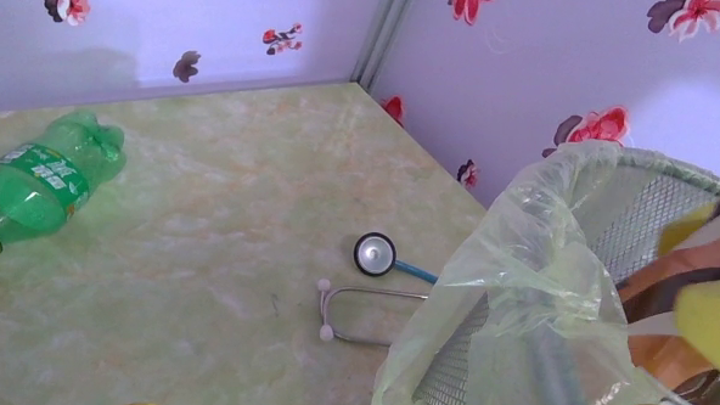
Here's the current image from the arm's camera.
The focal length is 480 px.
Q: Sweeping your eyes right to left across the picture, which one do you see second, the stethoscope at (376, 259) or the green bottle at (49, 176)?
A: the green bottle
Q: Which way, leftward or rightward in the camera's view, must the stethoscope be slid to knock into the green bottle at (49, 176)?
A: leftward
